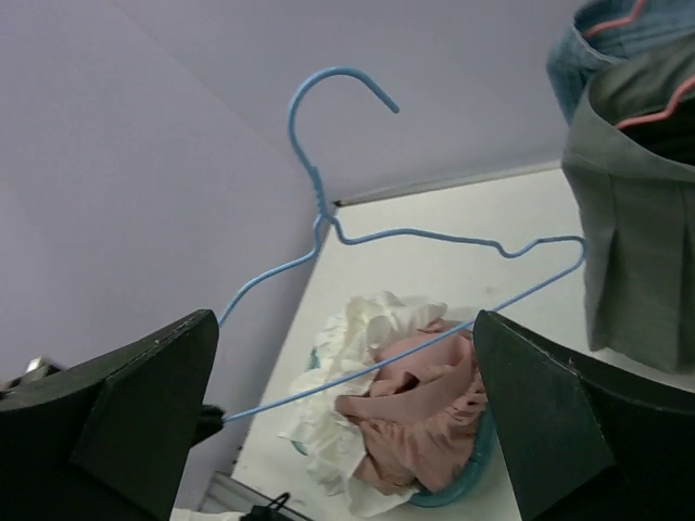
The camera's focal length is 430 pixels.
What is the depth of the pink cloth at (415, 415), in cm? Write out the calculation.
Real size ≈ 16.2 cm
Opposite edges: (400, 361), (436, 490)
Size in the image = sqrt((436 - 400)^2 + (490 - 361)^2) = 134 px
Depth = focal length * real size / size in the image = 430 * 16.2 / 134 = 52.0 cm
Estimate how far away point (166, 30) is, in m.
0.850
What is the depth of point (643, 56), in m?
0.295
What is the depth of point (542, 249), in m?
0.728
